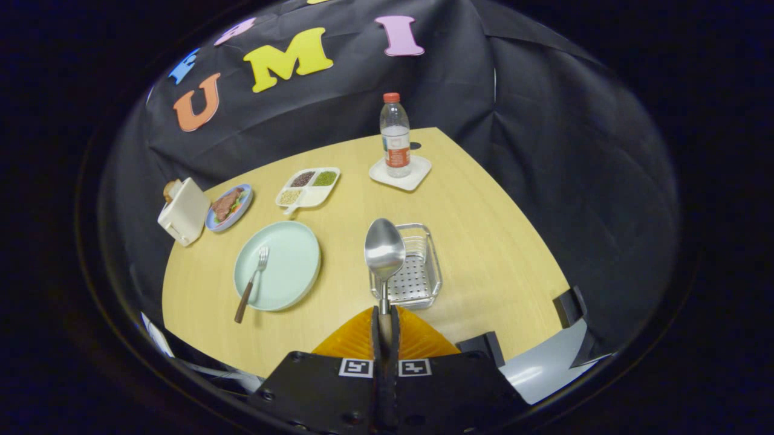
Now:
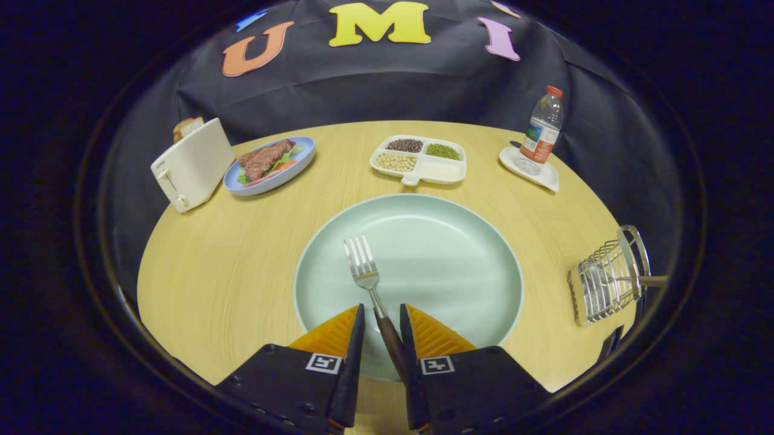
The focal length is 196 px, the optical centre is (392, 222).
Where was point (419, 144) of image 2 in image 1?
[312, 175]
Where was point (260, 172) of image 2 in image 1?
[224, 215]
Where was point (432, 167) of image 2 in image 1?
[309, 196]
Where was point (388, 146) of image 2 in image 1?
[292, 183]
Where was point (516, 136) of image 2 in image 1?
[423, 134]
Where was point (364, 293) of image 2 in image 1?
[260, 274]
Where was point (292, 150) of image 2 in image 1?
[240, 195]
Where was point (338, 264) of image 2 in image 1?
[253, 262]
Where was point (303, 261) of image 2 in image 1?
[238, 262]
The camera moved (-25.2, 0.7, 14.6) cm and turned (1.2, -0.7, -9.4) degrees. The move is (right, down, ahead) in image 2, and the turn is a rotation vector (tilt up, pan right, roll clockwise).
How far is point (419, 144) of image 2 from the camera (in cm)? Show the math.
Same point in image 1: (312, 175)
Lens distortion: too large to triangulate
Depth ≈ 37.4 cm
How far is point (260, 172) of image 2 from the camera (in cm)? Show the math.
Same point in image 1: (224, 215)
Lens distortion: too large to triangulate
Depth ≈ 28.4 cm
